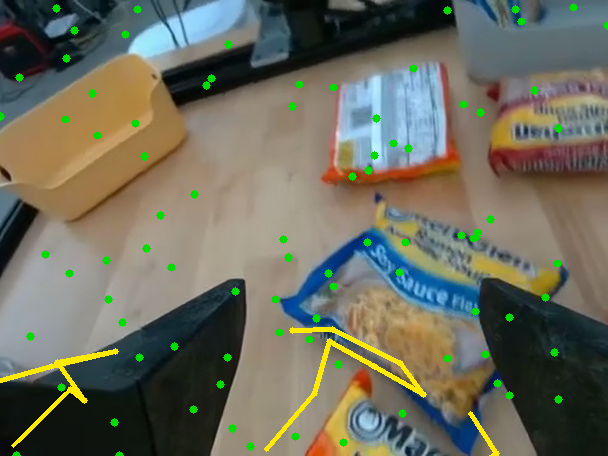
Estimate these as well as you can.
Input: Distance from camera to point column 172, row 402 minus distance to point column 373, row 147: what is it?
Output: Around -0.269 m.
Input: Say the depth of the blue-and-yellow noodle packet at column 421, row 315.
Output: Around 0.216 m.
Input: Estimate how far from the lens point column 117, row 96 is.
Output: Around 0.532 m.
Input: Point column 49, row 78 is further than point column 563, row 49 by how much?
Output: Around 3.046 m.
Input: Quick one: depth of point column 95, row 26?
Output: Around 3.714 m.
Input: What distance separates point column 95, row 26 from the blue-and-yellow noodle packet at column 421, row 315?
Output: Around 4.367 m.
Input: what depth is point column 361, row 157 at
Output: Around 0.338 m.
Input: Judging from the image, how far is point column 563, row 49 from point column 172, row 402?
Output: Around 0.375 m.
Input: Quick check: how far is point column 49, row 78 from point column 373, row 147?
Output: Around 3.824 m.
